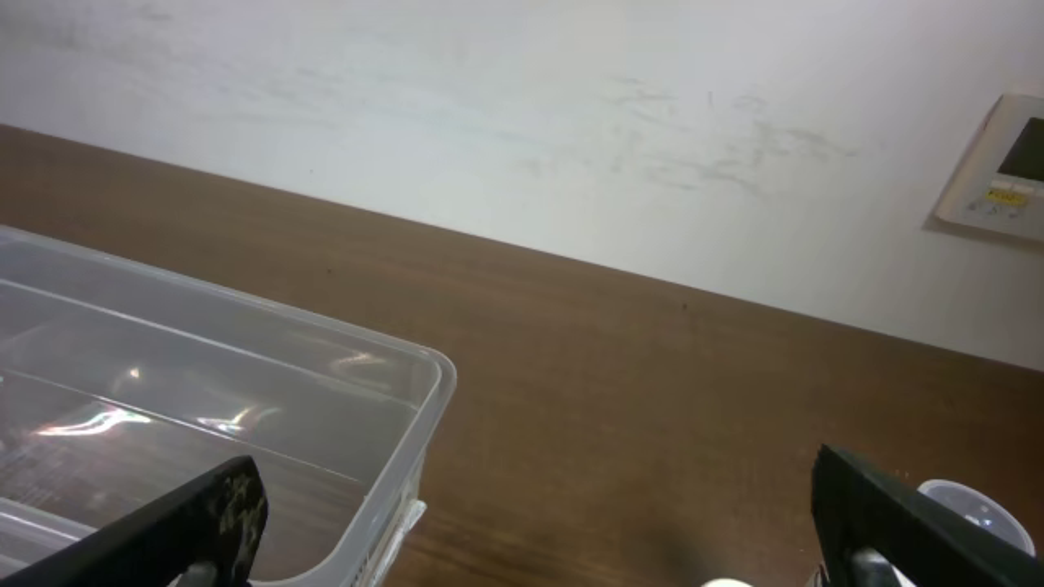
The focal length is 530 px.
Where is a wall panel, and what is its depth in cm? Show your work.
Pixel: (997, 168)
Edges: (987, 230), (1015, 91)
Span in the image = sqrt((1015 - 987)^2 + (230 - 91)^2) = 142 px
True span: about 13.2 cm
Distance from the camera = focal length * true span / span in the image = 530 * 13.2 / 142 = 49.3 cm
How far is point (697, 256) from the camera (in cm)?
60.9
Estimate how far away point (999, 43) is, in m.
0.472
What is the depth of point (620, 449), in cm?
36.6
